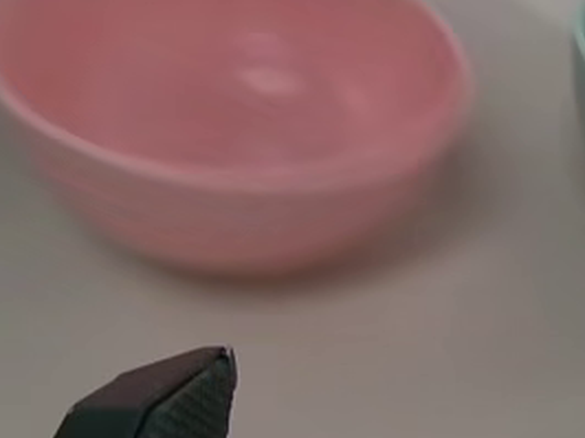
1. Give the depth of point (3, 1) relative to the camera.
25 cm
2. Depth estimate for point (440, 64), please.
27 cm
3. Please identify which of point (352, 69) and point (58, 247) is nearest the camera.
point (58, 247)
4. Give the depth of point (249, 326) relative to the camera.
23 cm
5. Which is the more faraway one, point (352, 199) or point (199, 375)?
point (352, 199)
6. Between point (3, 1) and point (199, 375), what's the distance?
19 cm
